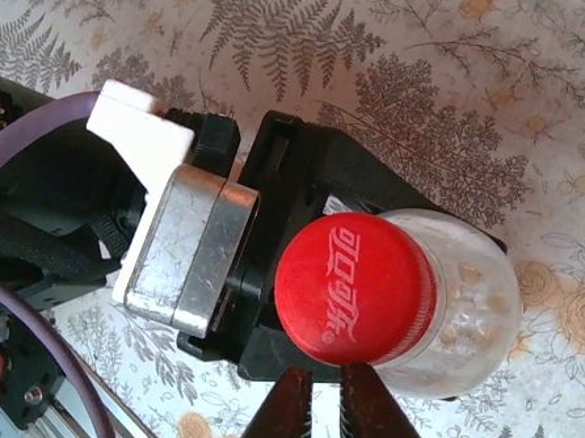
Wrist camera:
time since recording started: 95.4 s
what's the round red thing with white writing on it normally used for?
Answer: it's used to close a drink bottle so nothing spills out.
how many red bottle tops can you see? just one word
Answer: one
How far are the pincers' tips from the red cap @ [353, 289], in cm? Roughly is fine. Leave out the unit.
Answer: 2
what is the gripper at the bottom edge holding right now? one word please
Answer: nothing
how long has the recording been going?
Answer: 95.4 seconds
